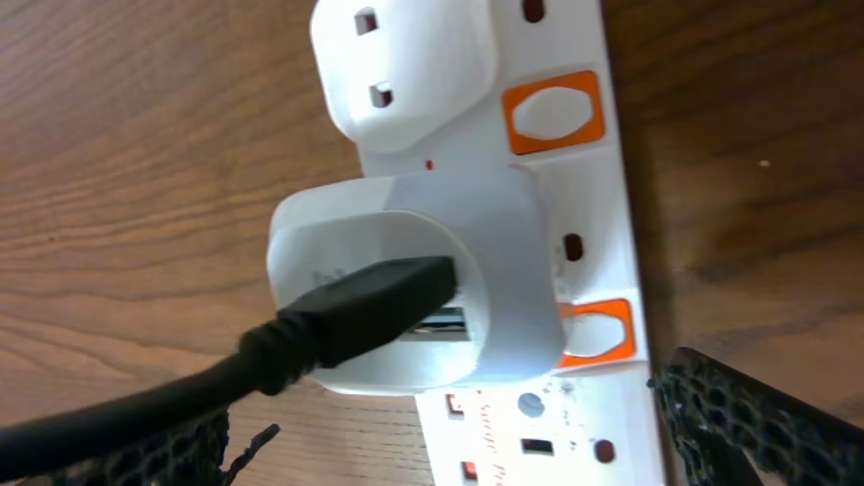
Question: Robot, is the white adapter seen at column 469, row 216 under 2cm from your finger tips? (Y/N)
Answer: N.

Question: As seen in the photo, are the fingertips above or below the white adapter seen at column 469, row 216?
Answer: Below.

